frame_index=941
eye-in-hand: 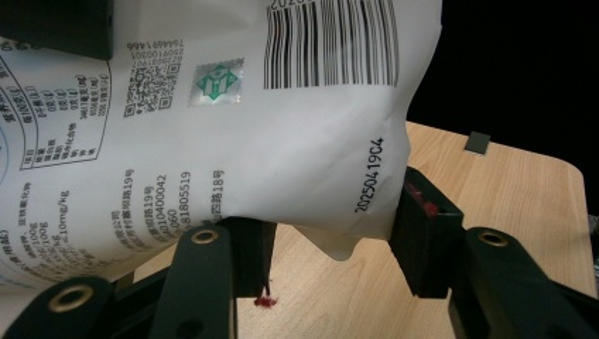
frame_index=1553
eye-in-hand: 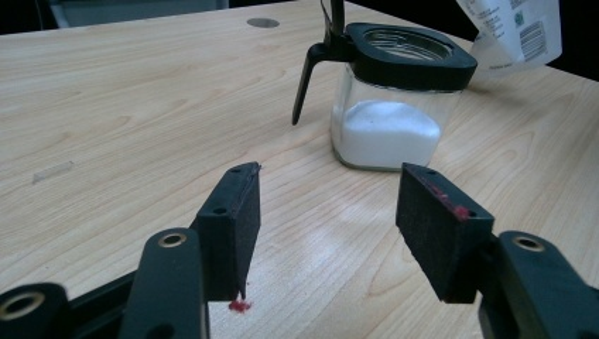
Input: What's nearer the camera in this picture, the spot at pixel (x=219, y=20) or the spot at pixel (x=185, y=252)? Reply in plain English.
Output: Should be the spot at pixel (x=185, y=252).
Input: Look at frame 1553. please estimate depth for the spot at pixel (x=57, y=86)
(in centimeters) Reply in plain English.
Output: Around 27.1 centimetres.
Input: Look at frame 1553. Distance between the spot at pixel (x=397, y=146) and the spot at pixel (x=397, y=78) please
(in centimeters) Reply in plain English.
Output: It's about 5.0 centimetres.
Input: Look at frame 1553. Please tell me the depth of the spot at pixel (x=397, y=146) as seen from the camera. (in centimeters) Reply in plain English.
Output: It's about 20.7 centimetres away.
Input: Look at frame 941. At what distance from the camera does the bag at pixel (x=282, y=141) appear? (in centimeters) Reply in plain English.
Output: Around 6.5 centimetres.
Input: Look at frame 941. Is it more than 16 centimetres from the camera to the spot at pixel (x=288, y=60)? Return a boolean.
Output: false
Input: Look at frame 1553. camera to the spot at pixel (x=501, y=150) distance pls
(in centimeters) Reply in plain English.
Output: It's 26.0 centimetres away.
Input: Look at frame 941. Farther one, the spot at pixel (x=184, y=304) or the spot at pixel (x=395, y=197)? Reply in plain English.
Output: Farther: the spot at pixel (x=395, y=197)
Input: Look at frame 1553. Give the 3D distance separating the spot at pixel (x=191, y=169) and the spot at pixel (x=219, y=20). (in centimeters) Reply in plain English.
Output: About 33.2 centimetres apart.
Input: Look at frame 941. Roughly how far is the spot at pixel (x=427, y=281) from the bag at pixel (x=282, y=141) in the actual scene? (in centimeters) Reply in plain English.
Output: They're about 4.8 centimetres apart.
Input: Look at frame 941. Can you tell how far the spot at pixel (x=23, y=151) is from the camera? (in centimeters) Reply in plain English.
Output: Around 8.0 centimetres.
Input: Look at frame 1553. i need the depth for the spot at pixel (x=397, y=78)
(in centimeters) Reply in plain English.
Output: Maybe 17.3 centimetres.
